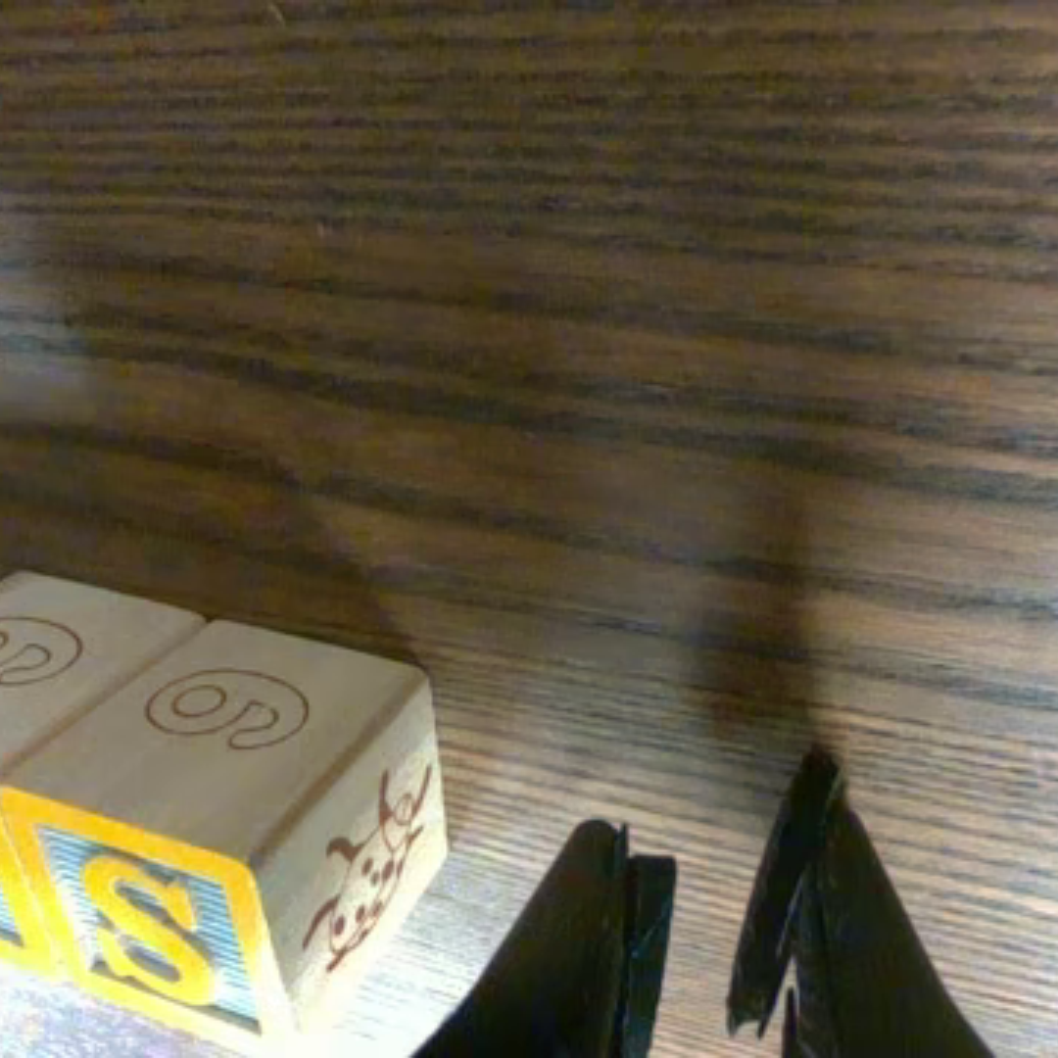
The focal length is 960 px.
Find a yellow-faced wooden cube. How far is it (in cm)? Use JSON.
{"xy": [227, 812], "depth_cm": 9.1}
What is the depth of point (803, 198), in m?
0.07
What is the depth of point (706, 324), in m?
0.08
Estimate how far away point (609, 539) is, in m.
0.09
